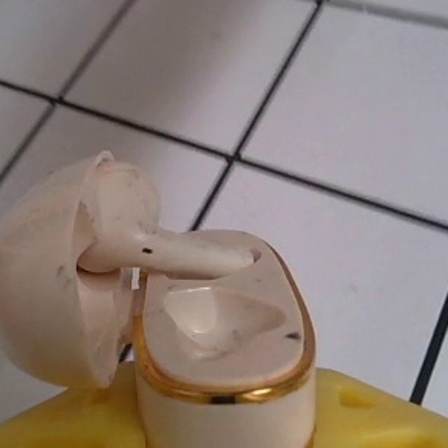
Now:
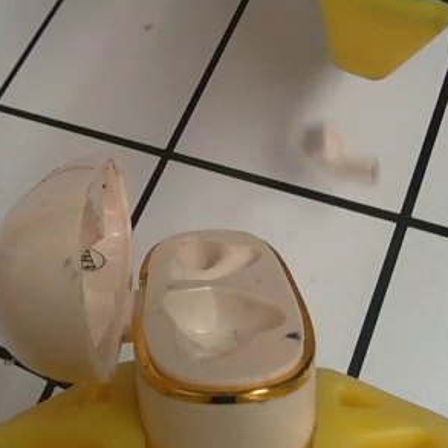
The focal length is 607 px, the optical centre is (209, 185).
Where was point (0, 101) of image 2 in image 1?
[65, 98]
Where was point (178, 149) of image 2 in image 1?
[245, 154]
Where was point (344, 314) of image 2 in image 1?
[412, 325]
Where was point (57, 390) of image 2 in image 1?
hidden
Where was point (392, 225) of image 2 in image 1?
out of view
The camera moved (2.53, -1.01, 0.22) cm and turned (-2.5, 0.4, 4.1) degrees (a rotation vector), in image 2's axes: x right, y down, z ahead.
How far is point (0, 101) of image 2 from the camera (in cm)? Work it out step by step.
Match in image 1: (65, 98)
Lens distortion: small
Corrected for the turn = (65, 98) rotated by (2.5, -0.4, -4.1) degrees = (53, 81)
Shift in x = 53 - 0 = 53 px
Pixels from centre = 53 - 209 = -156 px
Depth = (focal length * move right - pixels from centre * move ahead) / shift = (607 * 2.53 - (-156) * 0.22) / 53 = (1535.71 - (-34.32)) / 53 = 1570.03 / 53 = 29.6 cm
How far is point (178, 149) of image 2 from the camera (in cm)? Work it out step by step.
Match in image 1: (245, 154)
Lens distortion: small
Corrected for the turn = (245, 154) rotated by (2.5, -0.4, -4.1) degrees = (238, 125)
Shift in x = 238 - 178 = 60 px
Pixels from centre = 238 - 209 = 29 px
Depth = (focal length * move right - pixels from centre * move ahead) / shift = (607 * 2.53 - 29 * 0.22) / 60 = (1535.71 - 6.38) / 60 = 1529.33 / 60 = 25.5 cm
